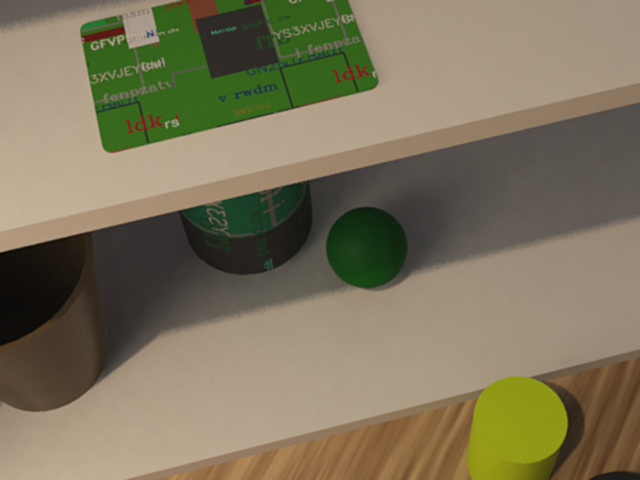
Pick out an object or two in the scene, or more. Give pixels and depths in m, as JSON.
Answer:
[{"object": "cylinder", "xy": [516, 431], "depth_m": 0.444}]

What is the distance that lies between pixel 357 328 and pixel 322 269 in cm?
3.8

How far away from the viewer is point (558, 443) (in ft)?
1.444

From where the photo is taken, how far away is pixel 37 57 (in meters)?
0.340

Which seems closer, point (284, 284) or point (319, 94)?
point (319, 94)

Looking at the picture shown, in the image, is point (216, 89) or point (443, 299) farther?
point (443, 299)

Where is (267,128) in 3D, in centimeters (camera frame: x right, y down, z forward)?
(-1.6, -3.4, 32.0)

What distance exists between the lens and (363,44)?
334mm

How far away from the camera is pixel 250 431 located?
49.4 cm

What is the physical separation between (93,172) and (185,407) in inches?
8.30

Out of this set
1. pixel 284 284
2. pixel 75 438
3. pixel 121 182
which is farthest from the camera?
pixel 284 284

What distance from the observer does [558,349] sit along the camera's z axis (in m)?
0.506

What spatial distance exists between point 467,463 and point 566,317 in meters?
0.087

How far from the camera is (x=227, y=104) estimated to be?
325 mm

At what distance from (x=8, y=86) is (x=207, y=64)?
63mm

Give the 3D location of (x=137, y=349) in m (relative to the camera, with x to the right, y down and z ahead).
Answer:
(-0.089, 0.053, 0.519)

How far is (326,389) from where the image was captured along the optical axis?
1.649 ft

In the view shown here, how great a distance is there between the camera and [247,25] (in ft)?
1.120
